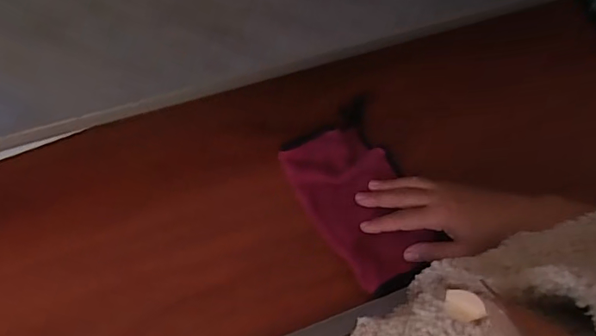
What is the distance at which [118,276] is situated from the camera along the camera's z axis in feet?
1.576

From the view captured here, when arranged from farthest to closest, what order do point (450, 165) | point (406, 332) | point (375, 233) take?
point (450, 165)
point (375, 233)
point (406, 332)

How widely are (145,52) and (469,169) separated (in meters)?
0.531

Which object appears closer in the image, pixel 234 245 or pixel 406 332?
pixel 406 332

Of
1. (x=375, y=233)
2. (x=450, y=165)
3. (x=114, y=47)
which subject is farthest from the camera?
(x=450, y=165)

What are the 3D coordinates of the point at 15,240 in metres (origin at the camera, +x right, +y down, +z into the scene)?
(-0.285, 0.073, 0.495)

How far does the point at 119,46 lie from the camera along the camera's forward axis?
449mm

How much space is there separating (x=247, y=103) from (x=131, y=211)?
16.8cm

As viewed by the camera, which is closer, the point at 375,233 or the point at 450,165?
the point at 375,233

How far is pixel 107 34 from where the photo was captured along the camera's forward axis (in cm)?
45.2

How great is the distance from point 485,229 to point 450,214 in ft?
0.107

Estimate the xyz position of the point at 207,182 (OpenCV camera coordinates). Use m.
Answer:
(-0.096, 0.015, 0.521)

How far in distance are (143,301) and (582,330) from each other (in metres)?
0.373

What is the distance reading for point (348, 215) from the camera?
0.509m

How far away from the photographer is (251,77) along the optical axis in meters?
0.454

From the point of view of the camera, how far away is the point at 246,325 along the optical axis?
0.473 m

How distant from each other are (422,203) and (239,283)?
19.8 centimetres

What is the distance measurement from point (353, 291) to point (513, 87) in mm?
391

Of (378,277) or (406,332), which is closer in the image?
(406,332)

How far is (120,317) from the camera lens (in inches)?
18.39

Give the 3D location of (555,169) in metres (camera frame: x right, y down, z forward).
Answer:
(0.421, 0.002, 0.788)

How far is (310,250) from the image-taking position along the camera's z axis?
1.640 feet

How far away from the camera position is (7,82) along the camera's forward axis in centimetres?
43.0
